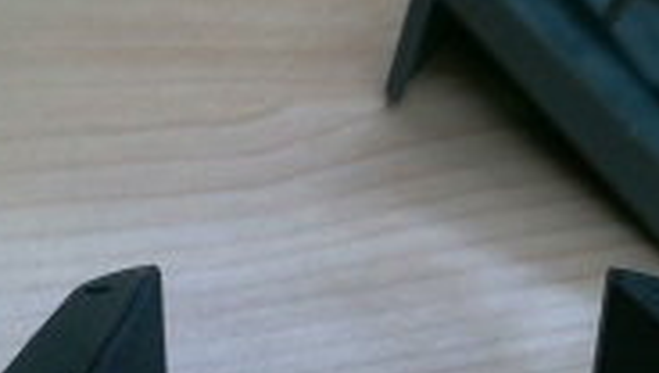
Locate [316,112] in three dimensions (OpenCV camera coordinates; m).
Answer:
(-0.003, -0.017, 0.190)

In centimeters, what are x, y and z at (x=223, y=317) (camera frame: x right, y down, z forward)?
(-2.1, 2.7, 15.5)

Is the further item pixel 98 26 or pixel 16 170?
pixel 98 26

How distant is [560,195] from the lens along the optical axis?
0.19m

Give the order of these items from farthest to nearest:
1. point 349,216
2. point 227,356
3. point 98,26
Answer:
point 98,26 > point 349,216 > point 227,356

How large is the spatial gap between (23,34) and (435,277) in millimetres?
113

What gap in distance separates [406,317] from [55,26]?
0.11m

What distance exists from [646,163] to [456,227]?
41 mm

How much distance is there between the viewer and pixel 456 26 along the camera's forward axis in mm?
208

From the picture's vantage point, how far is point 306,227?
0.17 metres

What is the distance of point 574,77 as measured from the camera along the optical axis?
167mm

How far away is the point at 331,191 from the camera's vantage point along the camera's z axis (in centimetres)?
17.7

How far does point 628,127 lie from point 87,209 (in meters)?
0.11

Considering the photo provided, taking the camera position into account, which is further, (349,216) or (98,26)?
(98,26)

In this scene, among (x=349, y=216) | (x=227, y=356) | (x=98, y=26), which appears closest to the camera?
(x=227, y=356)

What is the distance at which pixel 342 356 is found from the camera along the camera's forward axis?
0.15 m

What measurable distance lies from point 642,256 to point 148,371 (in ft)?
0.42

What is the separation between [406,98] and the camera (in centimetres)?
19.7

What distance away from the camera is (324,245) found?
168mm

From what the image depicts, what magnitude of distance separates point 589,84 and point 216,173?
0.267 ft

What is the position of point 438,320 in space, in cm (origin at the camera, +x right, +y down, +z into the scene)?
(2.3, 2.8, 16.2)

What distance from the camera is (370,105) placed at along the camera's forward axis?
0.19 metres

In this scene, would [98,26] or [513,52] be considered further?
[98,26]
